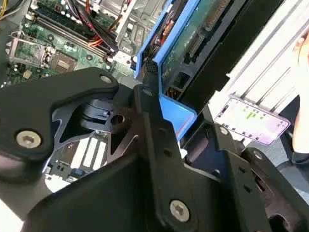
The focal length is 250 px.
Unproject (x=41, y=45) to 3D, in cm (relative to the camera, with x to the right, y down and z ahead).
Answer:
(-20.2, -12.6, 44.2)

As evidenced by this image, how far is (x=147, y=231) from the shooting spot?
0.206 feet

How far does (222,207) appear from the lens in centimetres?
8.2

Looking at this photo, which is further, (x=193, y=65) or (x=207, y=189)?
(x=193, y=65)

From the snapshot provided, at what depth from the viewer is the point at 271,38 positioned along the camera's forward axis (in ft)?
1.500

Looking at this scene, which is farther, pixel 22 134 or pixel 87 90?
pixel 87 90

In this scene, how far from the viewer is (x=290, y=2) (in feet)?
1.388

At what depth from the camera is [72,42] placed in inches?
17.65

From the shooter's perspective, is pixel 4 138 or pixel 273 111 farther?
pixel 273 111

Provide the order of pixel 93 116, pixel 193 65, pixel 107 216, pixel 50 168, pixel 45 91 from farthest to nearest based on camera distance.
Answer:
pixel 50 168 > pixel 193 65 > pixel 93 116 > pixel 45 91 > pixel 107 216

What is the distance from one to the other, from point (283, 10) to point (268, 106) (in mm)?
199

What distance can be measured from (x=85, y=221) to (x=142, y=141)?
0.034 m

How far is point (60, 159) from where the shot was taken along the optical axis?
0.481m

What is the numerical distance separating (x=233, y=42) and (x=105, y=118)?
0.070 meters

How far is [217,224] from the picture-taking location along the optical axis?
0.075 metres

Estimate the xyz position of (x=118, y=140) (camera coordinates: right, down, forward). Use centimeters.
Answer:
(-1.6, 1.1, 11.2)

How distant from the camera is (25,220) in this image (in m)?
0.055

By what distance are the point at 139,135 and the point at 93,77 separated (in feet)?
0.111

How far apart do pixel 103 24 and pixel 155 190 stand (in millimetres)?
414

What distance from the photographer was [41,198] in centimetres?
6.5

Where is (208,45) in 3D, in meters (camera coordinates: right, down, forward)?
(0.026, -0.034, 0.123)

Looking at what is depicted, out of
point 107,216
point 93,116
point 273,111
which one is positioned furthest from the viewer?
point 273,111

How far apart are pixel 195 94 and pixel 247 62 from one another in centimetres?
39.3
